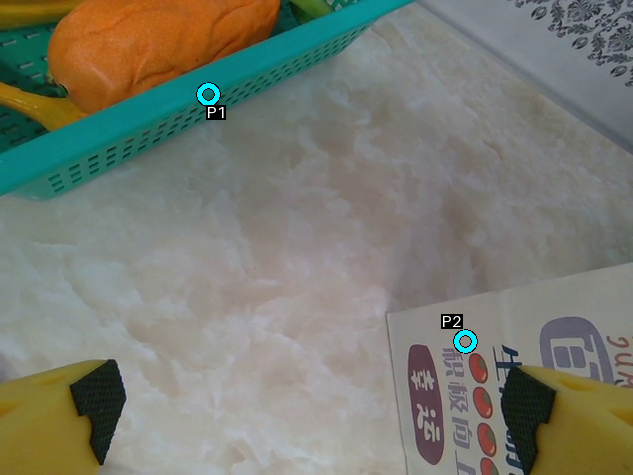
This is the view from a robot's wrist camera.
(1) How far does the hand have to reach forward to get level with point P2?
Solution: 9.7 cm.
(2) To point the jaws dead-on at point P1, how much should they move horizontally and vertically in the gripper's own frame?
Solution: Left: 4.8 cm and up: 5.4 cm.
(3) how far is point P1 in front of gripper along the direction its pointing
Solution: 11.8 cm.
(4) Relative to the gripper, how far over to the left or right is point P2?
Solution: Right: 8.3 cm.
